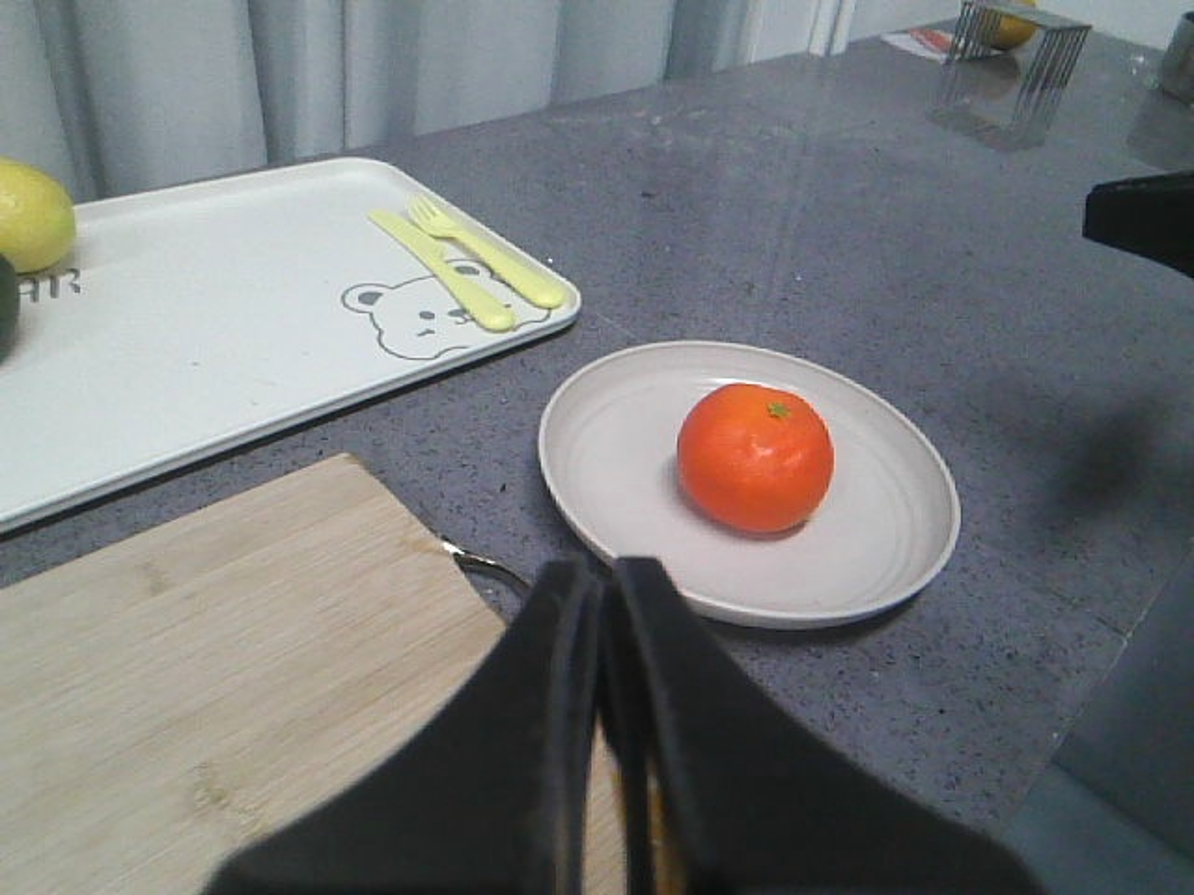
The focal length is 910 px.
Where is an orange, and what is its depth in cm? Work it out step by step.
Position in the image: (752, 446)
Edges: (677, 439), (829, 477)
Apparent span = √((829 − 677)² + (477 − 439)²) = 157 px
Physical span ≈ 7.0 cm
Distance = focal length × physical span / apparent span = 910 × 7.0 / 157 = 40.6 cm
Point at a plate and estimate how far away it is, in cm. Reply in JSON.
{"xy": [881, 532], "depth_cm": 43.9}
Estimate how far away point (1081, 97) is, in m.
1.129
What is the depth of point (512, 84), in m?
0.869
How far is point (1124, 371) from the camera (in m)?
0.596
